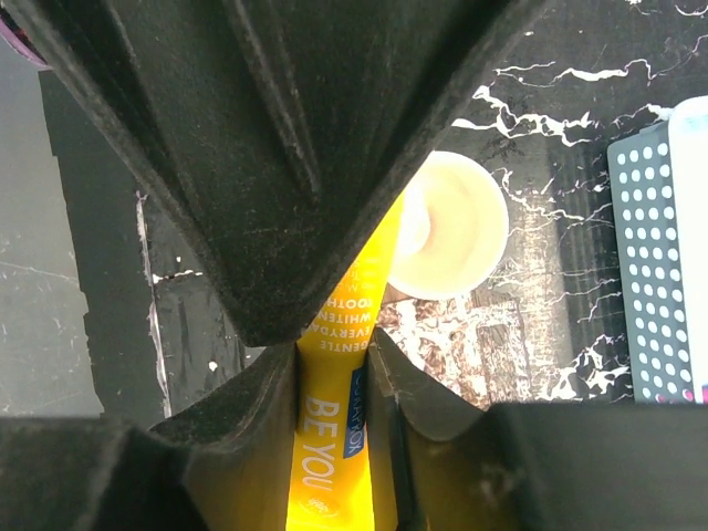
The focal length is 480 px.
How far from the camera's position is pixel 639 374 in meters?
0.407

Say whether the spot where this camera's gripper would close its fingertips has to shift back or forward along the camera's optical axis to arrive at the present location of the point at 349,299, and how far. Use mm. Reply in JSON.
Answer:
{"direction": "back", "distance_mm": 35}

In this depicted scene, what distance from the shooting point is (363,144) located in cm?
7.0

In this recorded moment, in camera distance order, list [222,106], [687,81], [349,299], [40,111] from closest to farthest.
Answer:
[222,106] < [349,299] < [40,111] < [687,81]

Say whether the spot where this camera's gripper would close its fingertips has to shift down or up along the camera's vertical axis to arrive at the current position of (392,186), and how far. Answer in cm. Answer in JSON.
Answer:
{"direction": "up", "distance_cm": 3.3}

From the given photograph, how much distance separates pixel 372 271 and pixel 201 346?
307mm

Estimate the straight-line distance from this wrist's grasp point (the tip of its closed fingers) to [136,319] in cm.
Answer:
28.1

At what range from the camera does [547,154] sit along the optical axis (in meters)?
0.402

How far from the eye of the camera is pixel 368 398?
4.67 inches

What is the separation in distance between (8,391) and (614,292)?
1.662 ft

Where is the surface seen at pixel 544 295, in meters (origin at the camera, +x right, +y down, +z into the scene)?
(0.161, 0.026, 0.410)

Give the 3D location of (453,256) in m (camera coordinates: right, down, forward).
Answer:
(0.056, -0.005, 0.274)

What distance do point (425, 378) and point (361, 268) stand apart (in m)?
0.030

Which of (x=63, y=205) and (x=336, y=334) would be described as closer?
(x=336, y=334)

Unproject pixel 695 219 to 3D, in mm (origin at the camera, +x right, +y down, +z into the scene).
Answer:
(293, -39, 418)

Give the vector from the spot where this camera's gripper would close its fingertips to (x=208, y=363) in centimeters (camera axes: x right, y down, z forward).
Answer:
(-11.2, 5.9, 23.7)

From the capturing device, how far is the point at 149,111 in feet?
0.222

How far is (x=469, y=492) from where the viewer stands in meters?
0.046

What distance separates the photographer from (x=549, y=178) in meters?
0.404

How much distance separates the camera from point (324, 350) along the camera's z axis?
0.119 m

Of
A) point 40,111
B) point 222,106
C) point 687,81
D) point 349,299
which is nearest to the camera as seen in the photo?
point 222,106

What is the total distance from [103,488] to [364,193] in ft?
0.176

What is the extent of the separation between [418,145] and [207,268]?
42mm

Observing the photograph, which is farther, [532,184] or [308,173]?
[532,184]

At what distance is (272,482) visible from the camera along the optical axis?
8.5 centimetres

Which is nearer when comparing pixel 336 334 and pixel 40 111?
pixel 336 334

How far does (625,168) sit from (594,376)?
177mm
